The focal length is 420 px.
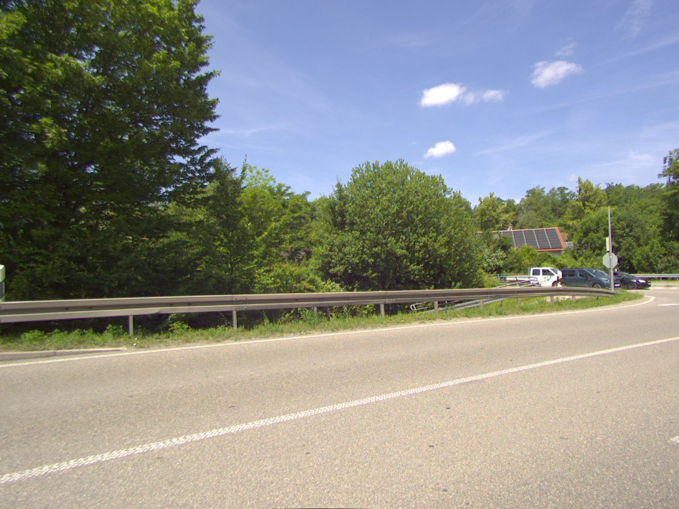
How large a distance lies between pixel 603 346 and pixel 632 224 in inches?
2404

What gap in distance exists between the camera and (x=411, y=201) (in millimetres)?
23269

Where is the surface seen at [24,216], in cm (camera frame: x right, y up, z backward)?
(-723, 85, -935)

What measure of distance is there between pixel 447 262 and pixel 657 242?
4117cm

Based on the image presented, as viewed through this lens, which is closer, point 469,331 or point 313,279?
point 469,331

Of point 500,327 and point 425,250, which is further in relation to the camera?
point 425,250

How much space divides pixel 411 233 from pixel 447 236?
10.9 feet

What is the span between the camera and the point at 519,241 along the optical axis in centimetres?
6221

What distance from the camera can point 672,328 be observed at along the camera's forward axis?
986 cm

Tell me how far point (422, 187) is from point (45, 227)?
1778cm

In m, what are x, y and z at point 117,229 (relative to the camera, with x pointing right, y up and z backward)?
(-5.42, 0.59, -10.04)

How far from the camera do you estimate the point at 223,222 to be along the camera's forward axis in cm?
1241

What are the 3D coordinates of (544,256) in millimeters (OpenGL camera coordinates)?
(29147, -281, -60539)

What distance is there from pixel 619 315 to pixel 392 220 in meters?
12.3

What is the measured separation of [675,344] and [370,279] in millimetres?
14200

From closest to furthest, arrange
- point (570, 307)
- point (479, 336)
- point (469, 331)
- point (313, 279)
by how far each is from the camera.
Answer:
point (479, 336) < point (469, 331) < point (570, 307) < point (313, 279)

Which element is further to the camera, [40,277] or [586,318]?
[586,318]

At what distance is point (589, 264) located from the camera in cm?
5100

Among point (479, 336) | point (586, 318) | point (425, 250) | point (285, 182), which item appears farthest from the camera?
point (285, 182)

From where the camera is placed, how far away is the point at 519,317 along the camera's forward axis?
37.5 ft

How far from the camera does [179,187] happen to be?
11.0 metres

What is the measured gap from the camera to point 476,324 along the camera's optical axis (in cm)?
990

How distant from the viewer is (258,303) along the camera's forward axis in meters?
8.68
